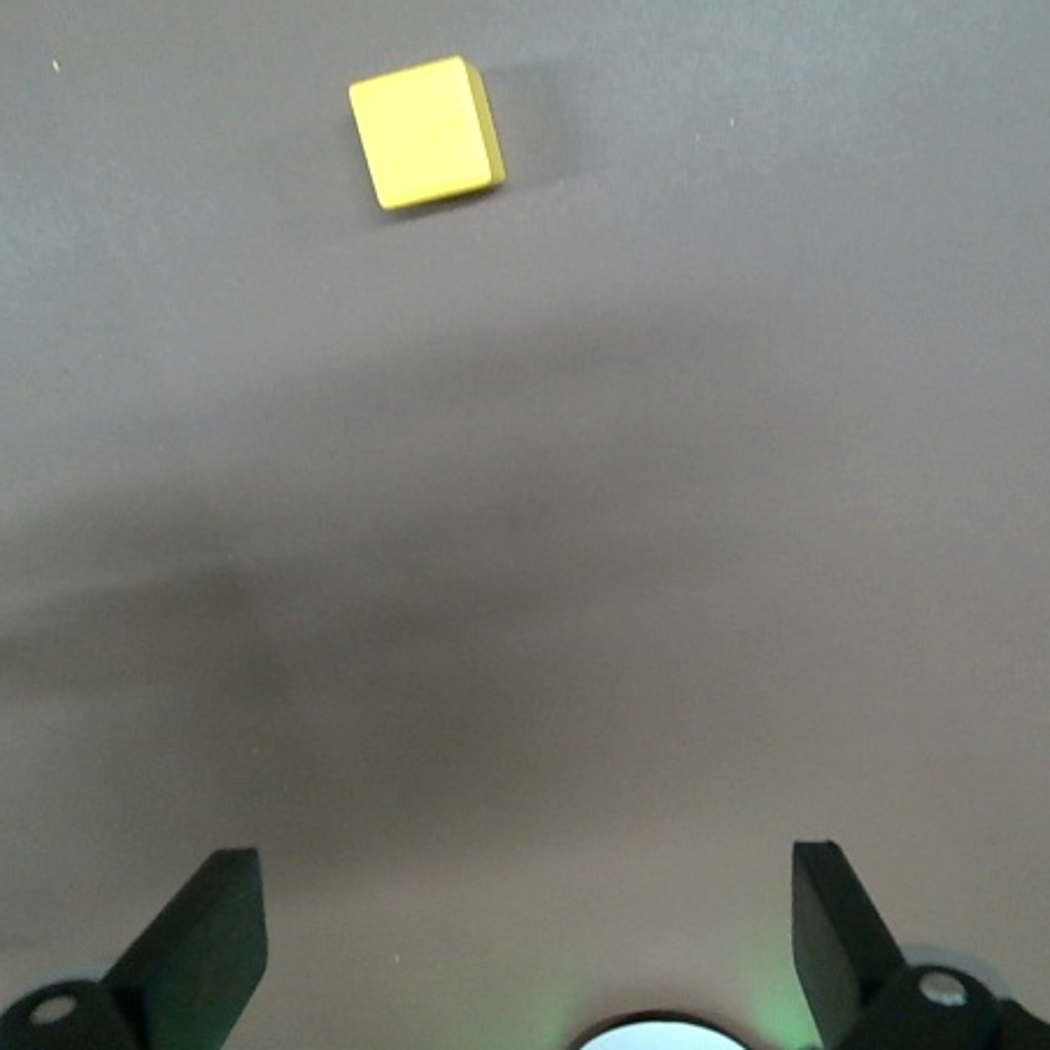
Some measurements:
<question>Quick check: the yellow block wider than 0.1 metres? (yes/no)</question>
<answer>No.</answer>
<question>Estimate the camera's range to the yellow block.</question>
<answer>0.371 metres.</answer>
